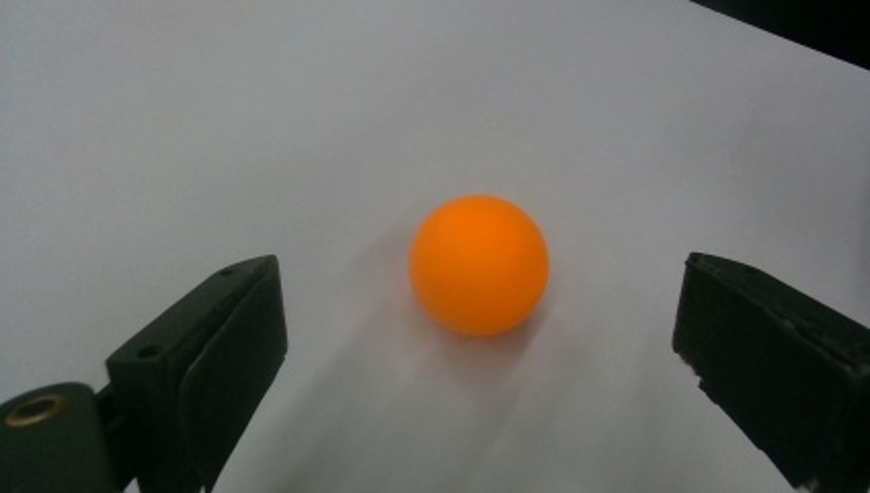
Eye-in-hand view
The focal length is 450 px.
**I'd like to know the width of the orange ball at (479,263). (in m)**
Roughly 0.038 m.

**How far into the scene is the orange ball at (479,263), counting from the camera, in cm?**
Approximately 11.3 cm.

